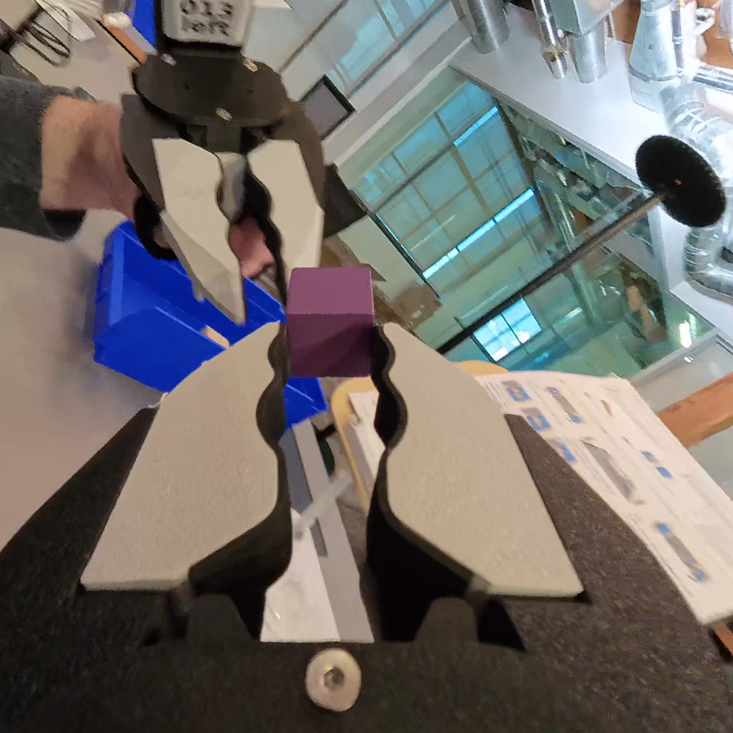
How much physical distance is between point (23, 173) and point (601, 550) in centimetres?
34.5

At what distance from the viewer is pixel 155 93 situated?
0.202 metres

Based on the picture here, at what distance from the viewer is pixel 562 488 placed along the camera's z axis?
0.080 m

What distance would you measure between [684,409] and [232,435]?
2852mm

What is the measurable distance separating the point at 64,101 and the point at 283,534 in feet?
1.024

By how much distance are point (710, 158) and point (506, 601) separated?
3.586m

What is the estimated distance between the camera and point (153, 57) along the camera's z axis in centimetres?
21.1

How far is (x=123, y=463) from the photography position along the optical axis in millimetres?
77

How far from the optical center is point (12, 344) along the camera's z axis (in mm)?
377

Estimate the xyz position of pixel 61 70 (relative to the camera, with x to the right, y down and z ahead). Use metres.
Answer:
(-0.666, -0.642, 0.936)

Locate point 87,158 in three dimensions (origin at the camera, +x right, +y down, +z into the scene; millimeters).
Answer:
(-169, -125, 260)

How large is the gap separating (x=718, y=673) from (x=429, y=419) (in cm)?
5.3

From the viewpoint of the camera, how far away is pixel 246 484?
75 millimetres

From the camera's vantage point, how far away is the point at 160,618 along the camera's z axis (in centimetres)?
5.8

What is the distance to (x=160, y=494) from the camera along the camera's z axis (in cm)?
7.1

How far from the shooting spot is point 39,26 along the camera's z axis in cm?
98.2

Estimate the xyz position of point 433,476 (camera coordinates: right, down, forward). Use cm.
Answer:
(1.1, 1.9, 8.0)
